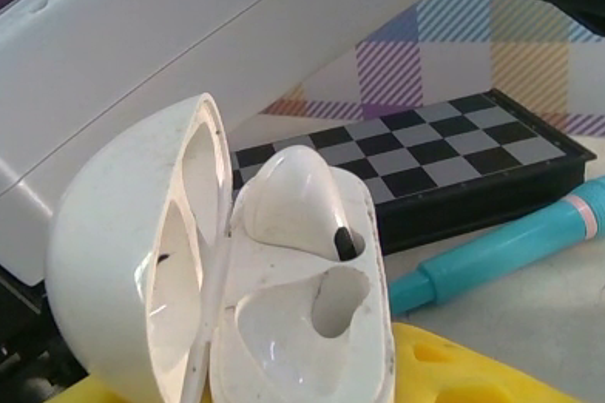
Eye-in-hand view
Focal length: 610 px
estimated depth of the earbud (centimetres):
8.0
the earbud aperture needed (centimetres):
1.3
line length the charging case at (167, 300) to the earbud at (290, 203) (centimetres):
2.1
